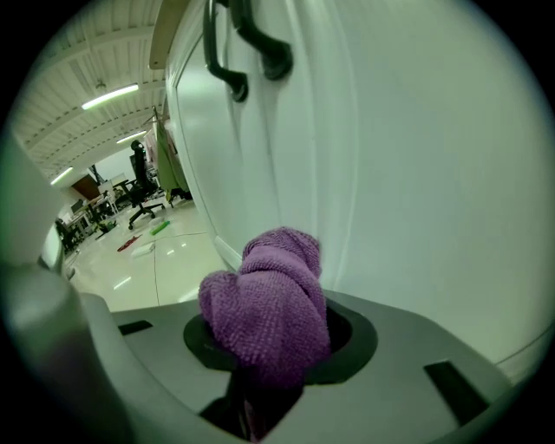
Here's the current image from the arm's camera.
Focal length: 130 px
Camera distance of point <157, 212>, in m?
1.673 metres
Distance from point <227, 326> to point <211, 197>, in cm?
21.2 centimetres
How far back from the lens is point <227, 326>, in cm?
3.8 centimetres
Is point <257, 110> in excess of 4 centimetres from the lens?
yes
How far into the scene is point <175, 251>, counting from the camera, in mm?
718 millimetres
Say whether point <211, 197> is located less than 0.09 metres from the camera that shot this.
no
